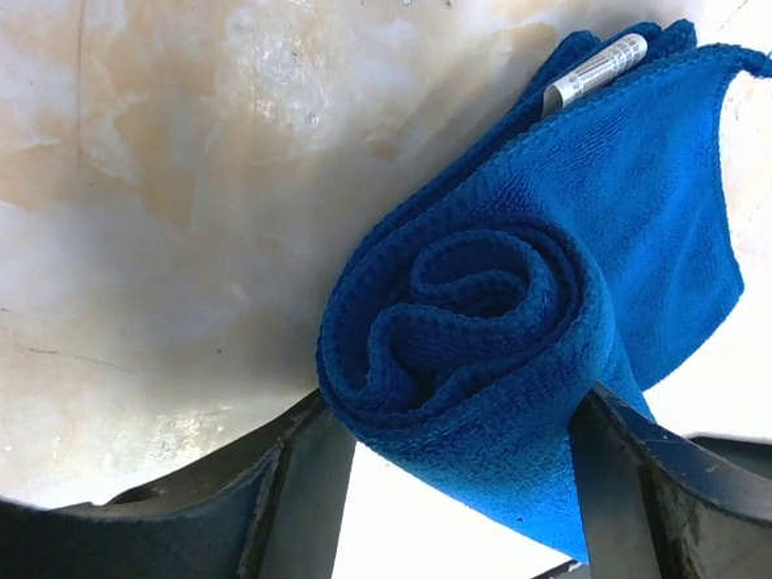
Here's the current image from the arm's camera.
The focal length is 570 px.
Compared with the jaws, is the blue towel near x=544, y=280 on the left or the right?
Right.
